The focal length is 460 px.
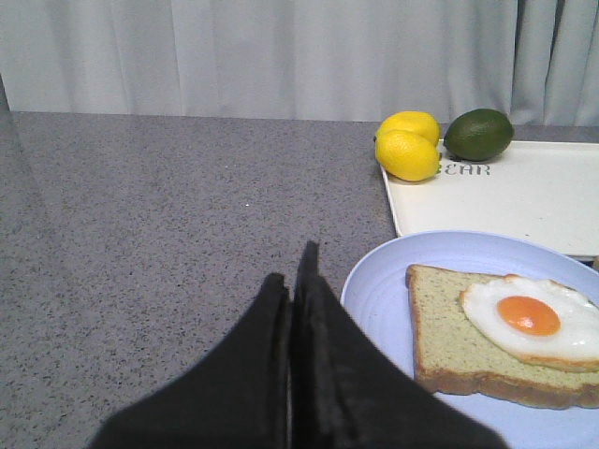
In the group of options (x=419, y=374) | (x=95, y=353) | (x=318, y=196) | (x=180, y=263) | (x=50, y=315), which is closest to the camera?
(x=419, y=374)

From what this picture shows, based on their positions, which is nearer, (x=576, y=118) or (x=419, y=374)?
(x=419, y=374)

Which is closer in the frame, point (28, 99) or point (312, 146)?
point (312, 146)

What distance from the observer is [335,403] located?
67 millimetres

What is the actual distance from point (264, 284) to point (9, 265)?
1.317 feet

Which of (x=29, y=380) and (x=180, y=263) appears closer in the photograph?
(x=29, y=380)

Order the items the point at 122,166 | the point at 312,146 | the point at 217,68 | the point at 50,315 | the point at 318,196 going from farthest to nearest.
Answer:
the point at 217,68 > the point at 312,146 > the point at 122,166 > the point at 318,196 > the point at 50,315

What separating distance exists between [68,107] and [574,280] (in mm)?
747

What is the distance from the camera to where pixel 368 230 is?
47.9cm

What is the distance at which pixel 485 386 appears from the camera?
30.0 cm

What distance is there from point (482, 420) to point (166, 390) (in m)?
0.284

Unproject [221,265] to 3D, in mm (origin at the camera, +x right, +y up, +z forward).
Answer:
(-73, -57, 427)

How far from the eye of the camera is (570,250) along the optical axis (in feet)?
1.491

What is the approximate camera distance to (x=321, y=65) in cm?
71.7

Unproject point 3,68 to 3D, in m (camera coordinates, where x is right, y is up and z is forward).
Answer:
(-0.469, 0.213, 0.730)

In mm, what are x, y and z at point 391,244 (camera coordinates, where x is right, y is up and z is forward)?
(81, -36, 406)

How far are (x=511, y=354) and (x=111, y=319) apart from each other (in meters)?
0.295

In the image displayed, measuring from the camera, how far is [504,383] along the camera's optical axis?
0.294 m

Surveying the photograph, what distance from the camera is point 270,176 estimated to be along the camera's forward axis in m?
0.584

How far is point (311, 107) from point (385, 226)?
330 millimetres

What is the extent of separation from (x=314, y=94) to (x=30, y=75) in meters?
0.452

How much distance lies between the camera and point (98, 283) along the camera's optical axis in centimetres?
40.3

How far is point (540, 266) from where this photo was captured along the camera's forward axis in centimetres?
39.9
